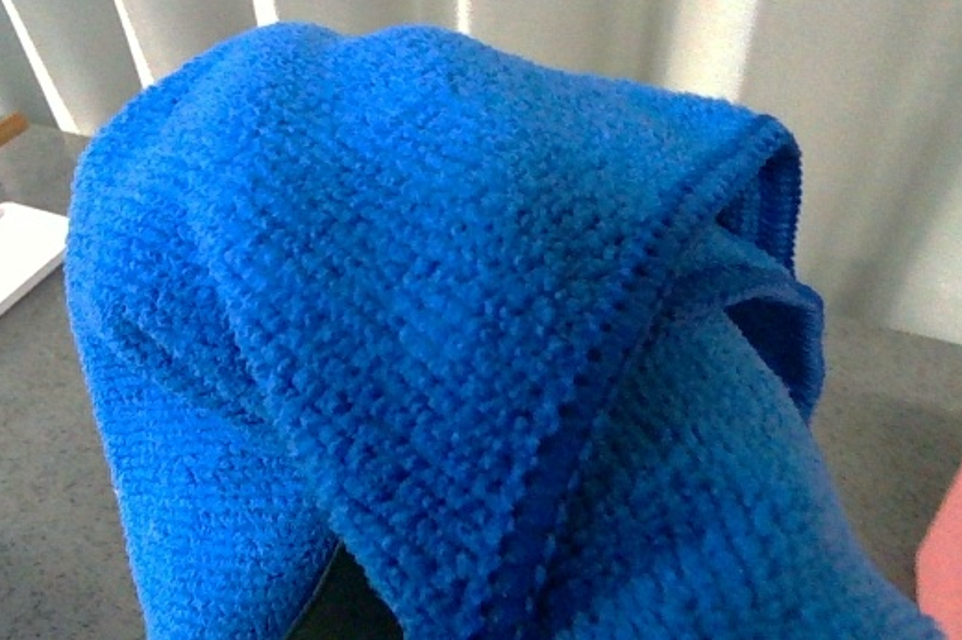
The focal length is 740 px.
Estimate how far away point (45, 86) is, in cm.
74.0
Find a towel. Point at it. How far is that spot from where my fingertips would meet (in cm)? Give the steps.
Where the fingertips would meet: pixel (432, 429), depth: about 10.0 cm
Towel: pixel (485, 369), depth: about 6.2 cm
Ahead = object depth - fingertip depth = 6.2 - 10.0 = -3.8 cm
Right of the fingertips: about 0.1 cm
Down from the fingertips: about -1.4 cm
Straight-line distance = sqrt(ahead^2 + right^2 + down^2) = sqrt((-3.8)^2 + 0.1^2 + (-1.4)^2) = 4.1 cm
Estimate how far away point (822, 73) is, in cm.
40.2
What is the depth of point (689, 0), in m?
0.413
